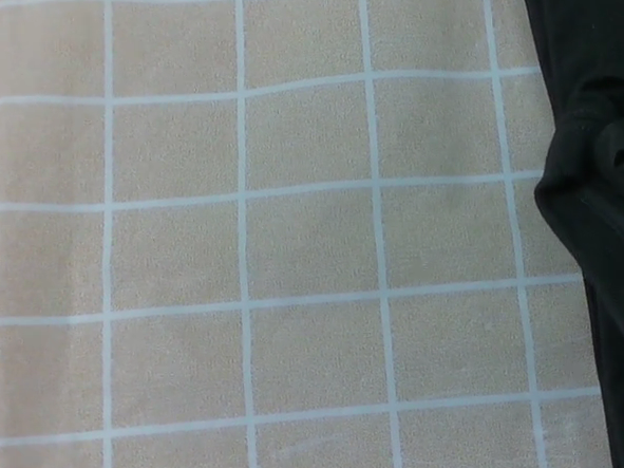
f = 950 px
Query: what is distance of the spot at pixel 445,261 to the camera
A rough figure will do. Tell me briefly.
Result: In camera coordinates, the spot at pixel 445,261 has a depth of 328mm.
Query: Is the camera more than 150mm away from the spot at pixel 276,414? True or false?
Result: True
Query: How far are the spot at pixel 365,317 and the spot at pixel 445,261 from each other? A rough figure will do. Tell me briefly.
Result: From the spot at pixel 365,317 to the spot at pixel 445,261 it is 34mm.
Query: Need depth of the spot at pixel 145,203 from the camera. A rough figure will do. Tell me briefly.
Result: The distance from the camera to the spot at pixel 145,203 is 342mm.
Query: how far away is the spot at pixel 276,414 from the spot at pixel 70,114
A rough figure will do. Tell me briefly.
Result: From the spot at pixel 70,114 to the spot at pixel 276,414 it is 131mm.
Query: How far is the spot at pixel 365,317 from me, looking through this camera? A rough figure will do. Tell me briefly.
Result: Measured from the camera, the spot at pixel 365,317 is 326mm away.
Query: Depth reading at the spot at pixel 304,62? A rough figure will do. Tell me briefly.
Result: The spot at pixel 304,62 appears at a camera distance of 348mm.
